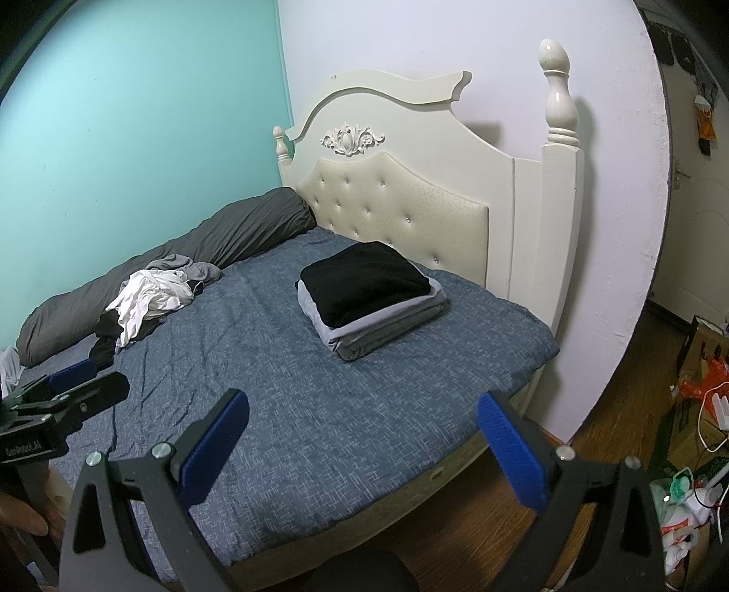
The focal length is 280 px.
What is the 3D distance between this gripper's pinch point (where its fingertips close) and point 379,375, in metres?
0.335

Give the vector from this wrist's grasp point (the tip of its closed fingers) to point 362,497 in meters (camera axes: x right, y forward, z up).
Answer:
(-0.003, 0.165, -0.194)

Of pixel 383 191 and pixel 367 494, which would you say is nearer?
pixel 367 494

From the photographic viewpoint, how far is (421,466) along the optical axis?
324mm

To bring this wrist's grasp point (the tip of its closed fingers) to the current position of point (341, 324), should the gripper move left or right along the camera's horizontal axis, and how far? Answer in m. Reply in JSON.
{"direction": "left", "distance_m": 0.039}

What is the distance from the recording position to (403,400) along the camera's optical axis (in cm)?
40.5

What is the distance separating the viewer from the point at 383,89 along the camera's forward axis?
521 millimetres

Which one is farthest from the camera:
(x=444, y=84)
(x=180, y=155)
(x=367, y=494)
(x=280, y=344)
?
(x=180, y=155)

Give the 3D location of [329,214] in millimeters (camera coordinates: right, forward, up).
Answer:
(-134, 1041, 383)

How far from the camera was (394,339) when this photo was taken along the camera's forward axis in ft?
1.702

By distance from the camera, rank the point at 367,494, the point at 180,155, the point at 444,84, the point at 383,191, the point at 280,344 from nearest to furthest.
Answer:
the point at 367,494 < the point at 444,84 < the point at 280,344 < the point at 383,191 < the point at 180,155

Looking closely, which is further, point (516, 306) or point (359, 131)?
point (359, 131)

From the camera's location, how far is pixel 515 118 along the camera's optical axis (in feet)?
1.305

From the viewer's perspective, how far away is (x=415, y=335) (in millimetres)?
513

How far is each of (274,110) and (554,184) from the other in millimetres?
1298

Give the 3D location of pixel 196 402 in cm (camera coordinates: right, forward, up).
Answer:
(-34.6, 48.2, -18.5)

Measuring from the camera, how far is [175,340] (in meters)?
0.679

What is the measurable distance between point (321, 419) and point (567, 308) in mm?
541

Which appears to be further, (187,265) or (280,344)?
(187,265)

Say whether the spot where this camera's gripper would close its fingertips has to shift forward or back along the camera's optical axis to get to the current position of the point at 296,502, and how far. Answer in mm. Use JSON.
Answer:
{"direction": "forward", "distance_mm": 162}

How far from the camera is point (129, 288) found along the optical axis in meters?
0.744

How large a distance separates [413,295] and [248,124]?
120.3cm

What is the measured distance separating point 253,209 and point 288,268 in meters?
0.375

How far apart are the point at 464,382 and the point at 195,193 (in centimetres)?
133.4

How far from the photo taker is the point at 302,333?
629 millimetres

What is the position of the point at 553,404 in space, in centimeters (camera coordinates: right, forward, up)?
(51.8, 60.8, -25.0)

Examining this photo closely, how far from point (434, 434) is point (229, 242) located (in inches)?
40.05
